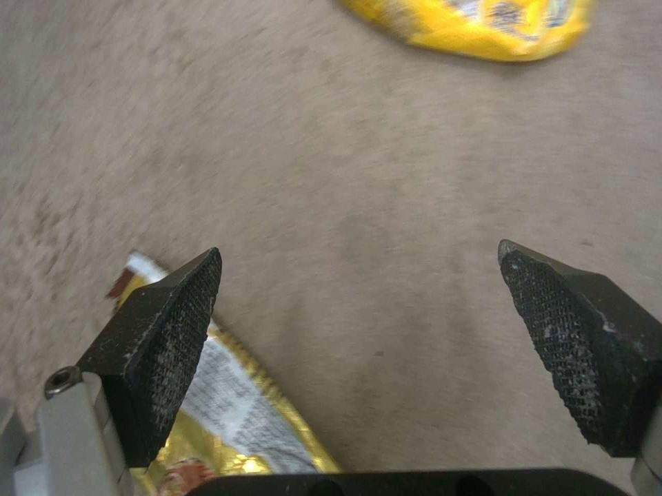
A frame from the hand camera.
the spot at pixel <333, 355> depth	8.4in.
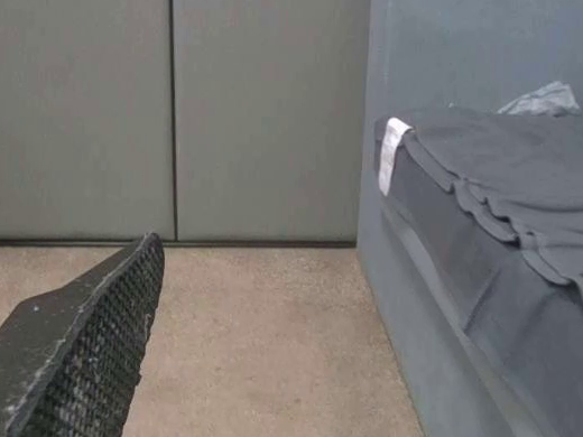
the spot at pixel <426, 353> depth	27.6in.
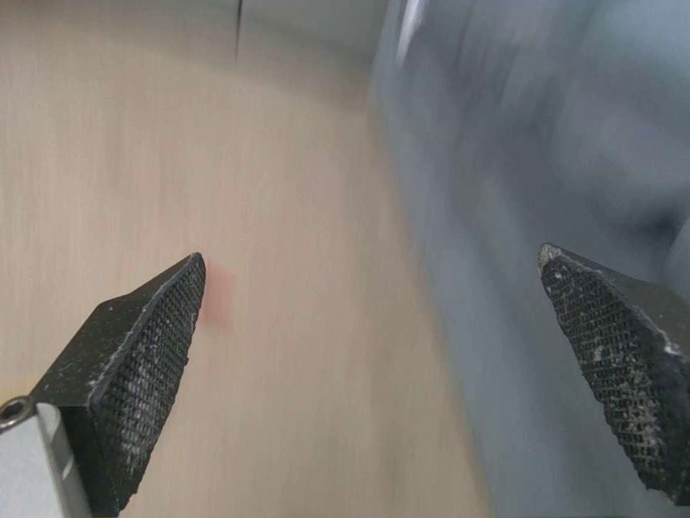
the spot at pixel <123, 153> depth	22.1in.
